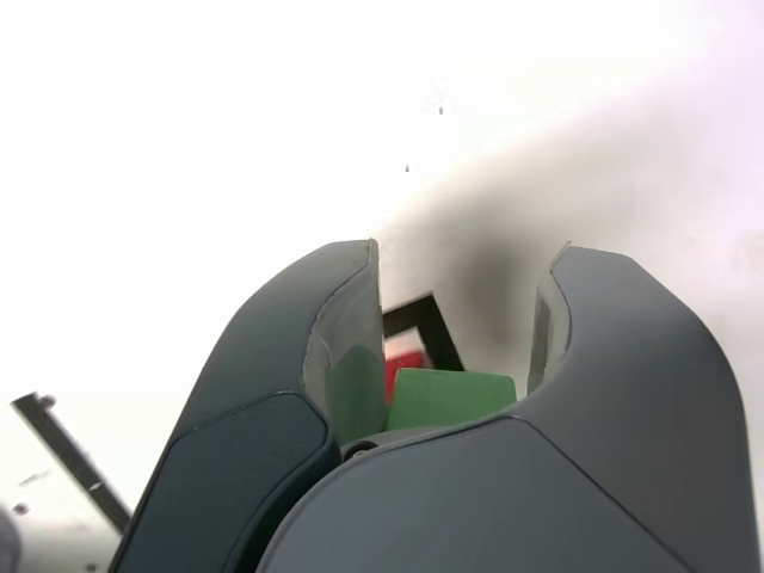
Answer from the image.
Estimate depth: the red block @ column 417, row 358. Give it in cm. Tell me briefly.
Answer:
Roughly 29.7 cm.
